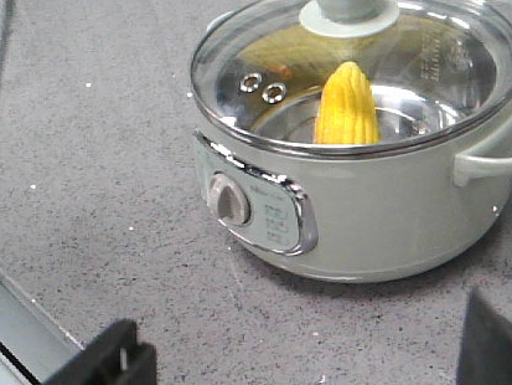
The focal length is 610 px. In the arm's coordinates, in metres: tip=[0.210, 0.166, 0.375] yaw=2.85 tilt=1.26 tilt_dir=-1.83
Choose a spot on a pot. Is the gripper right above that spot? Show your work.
Pot: at (356, 206)
Going straight down, the gripper lands: below the picture
Offset right in the picture ≈ 0.020 m
Offset up in the picture ≈ 0.221 m
Picture right, in the arm's axes = (cos(yaw), sin(yaw)) = (cos(2.85), sin(2.85)) = (-0.958, 0.287)
Picture up, in the arm's axes = (-sin(yaw), cos(yaw)) = (-0.287, -0.958)
Move = offset right · picture right + offset up · picture up = 0.020 · (-0.958, 0.287) + 0.221 · (-0.287, -0.958) = (-0.083, -0.206) m
Goal = tip + move = (0.210, 0.166) + (-0.083, -0.206) = (0.127, -0.040) m
Length of the move = √((-0.083)² + (-0.206)²) = 0.222 m
Lined up (within 0.02 m)? 0.222 ≥ 0.02, so no
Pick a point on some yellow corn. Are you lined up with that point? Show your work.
Yellow corn: at (346, 108)
Going straight down, the gripper lands: below the picture
Offset right in the picture ≈ 0.023 m
Offset up in the picture ≈ 0.335 m
Picture right, in the arm's axes = (cos(yaw), sin(yaw)) = (cos(2.85), sin(2.85)) = (-0.958, 0.287)
Picture up, in the arm's axes = (-sin(yaw), cos(yaw)) = (-0.287, -0.958)
Move = offset right · picture right + offset up · picture up = 0.023 · (-0.958, 0.287) + 0.335 · (-0.287, -0.958) = (-0.118, -0.314) m
Goal = tip + move = (0.210, 0.166) + (-0.118, -0.314) = (0.092, -0.148) m
Length of the move = √((-0.118)² + (-0.314)²) = 0.335 m
Lined up (within 0.02 m)? 0.335 ≥ 0.02, so no
